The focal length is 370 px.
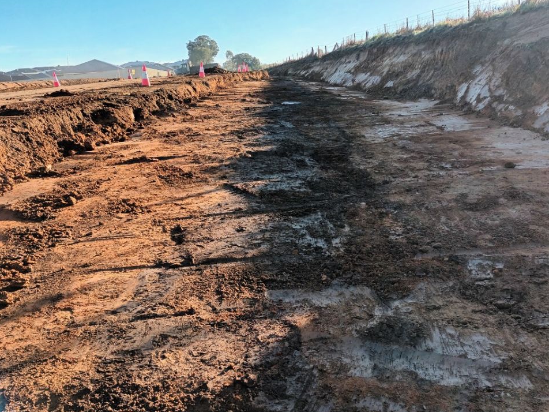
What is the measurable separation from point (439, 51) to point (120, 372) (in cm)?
1641

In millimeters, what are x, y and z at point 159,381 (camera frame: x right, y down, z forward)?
(-718, 1100, 2340)

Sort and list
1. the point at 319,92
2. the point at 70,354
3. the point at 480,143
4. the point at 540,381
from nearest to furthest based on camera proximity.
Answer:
the point at 540,381 < the point at 70,354 < the point at 480,143 < the point at 319,92

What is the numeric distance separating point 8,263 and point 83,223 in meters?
0.93

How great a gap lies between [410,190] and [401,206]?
0.62m

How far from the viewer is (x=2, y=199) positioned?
500 cm

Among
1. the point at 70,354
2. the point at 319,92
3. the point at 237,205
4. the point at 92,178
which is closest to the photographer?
the point at 70,354

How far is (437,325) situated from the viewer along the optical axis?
2.67 metres

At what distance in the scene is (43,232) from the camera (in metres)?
4.22

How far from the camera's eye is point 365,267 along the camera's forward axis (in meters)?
3.44

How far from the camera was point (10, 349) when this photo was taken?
2.66 metres

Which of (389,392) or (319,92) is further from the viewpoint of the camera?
(319,92)

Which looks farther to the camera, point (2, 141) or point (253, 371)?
point (2, 141)

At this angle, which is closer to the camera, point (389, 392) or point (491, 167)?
point (389, 392)

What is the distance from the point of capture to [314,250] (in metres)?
3.81

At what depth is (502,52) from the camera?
1065 centimetres

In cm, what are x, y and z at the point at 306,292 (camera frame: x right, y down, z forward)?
(28, 74, 315)

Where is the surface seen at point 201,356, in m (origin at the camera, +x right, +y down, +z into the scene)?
(-0.49, 1.02, 2.52)

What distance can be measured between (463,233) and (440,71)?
12093 millimetres

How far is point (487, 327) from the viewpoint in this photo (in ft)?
8.54

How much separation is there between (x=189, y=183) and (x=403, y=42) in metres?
17.8

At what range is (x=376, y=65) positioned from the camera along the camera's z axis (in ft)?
67.3

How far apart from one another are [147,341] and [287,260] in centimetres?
147
